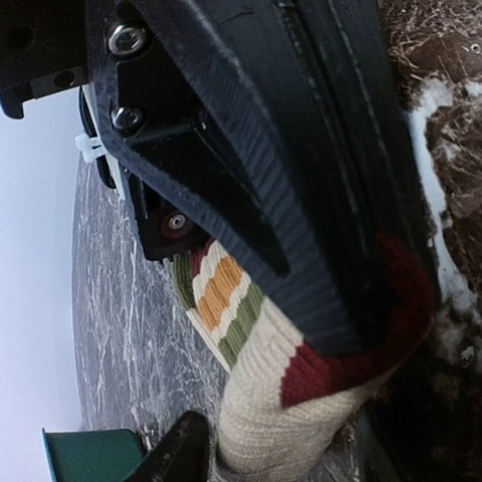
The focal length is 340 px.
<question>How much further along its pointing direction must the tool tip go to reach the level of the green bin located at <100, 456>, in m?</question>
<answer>0.063</answer>
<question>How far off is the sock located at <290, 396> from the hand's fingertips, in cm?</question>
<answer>3.4</answer>
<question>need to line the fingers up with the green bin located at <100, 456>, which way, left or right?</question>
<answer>left</answer>
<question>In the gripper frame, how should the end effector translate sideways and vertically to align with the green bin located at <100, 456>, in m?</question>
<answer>0.141 to the left and 0.155 down</answer>
